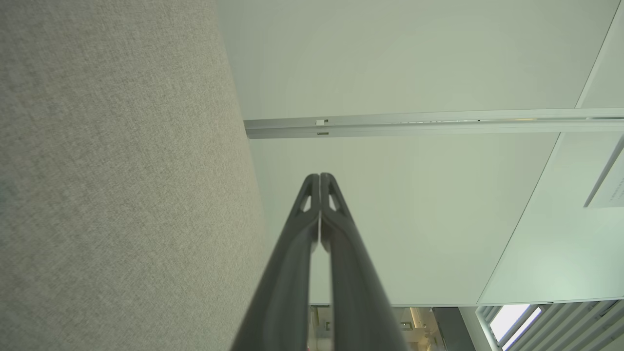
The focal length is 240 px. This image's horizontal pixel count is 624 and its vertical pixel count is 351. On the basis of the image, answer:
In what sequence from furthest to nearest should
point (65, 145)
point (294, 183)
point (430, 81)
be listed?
point (294, 183)
point (430, 81)
point (65, 145)

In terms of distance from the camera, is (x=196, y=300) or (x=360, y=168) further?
(x=360, y=168)

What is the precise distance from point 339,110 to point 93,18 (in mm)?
593

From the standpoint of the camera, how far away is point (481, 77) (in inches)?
22.93

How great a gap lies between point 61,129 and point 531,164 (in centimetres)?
96.0

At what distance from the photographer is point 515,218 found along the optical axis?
781 millimetres

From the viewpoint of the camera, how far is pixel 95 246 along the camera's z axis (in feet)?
0.461

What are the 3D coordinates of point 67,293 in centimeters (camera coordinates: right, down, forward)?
(-13.7, 7.0, 12.4)

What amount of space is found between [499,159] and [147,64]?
2.761 feet

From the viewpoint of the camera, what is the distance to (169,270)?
203mm

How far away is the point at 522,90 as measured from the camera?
58.1 centimetres

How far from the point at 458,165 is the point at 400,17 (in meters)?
0.445

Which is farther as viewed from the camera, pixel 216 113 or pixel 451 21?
pixel 451 21

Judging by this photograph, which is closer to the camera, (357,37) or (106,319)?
(106,319)

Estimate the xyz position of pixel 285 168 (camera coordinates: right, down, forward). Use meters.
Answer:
(-0.087, 0.000, 0.793)

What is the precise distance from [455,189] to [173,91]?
800 millimetres

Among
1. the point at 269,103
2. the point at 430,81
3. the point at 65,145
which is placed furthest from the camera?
the point at 269,103

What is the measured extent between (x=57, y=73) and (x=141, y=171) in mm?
78

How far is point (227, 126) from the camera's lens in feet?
1.060

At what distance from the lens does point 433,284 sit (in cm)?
98.8

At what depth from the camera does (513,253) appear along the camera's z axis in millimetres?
871

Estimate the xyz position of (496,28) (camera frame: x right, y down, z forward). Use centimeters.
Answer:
(42.4, -32.3, 52.7)

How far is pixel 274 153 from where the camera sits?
0.769m
